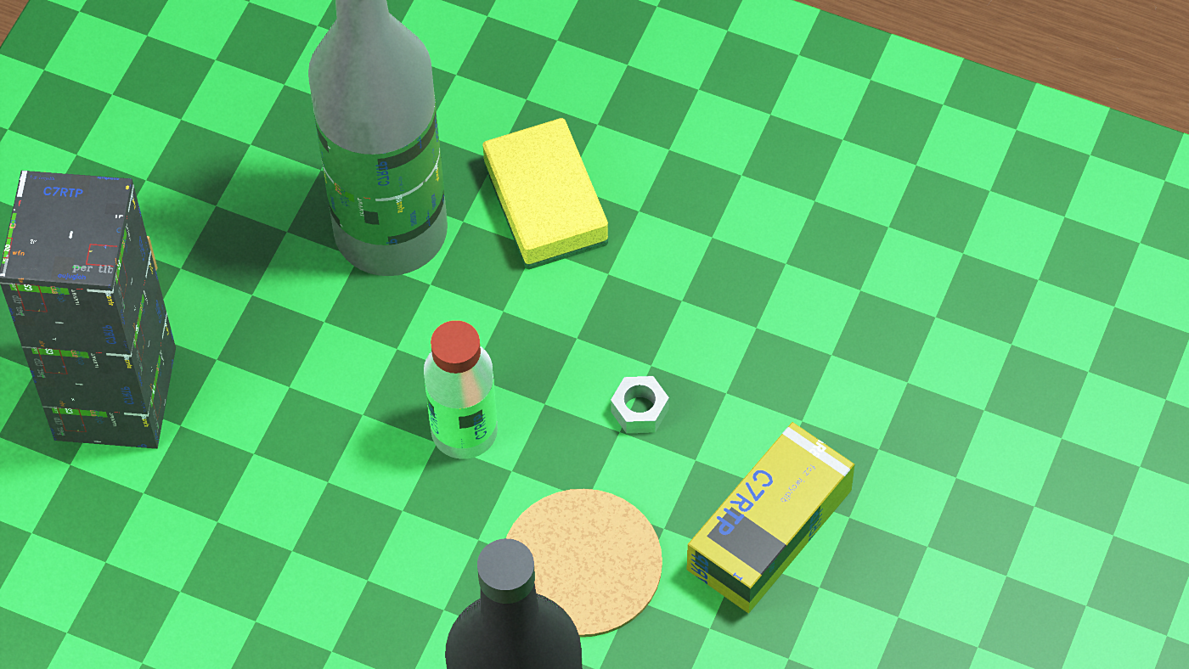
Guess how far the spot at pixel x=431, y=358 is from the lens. ~6.6 ft.
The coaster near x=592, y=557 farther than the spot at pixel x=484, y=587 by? ~1.1 ft.
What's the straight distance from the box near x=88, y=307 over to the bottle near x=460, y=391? ~0.8 ft.
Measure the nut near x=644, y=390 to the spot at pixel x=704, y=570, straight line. ~0.4 ft.
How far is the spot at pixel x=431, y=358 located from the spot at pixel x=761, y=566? ~0.8 ft.
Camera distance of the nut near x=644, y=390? ~6.8 ft.
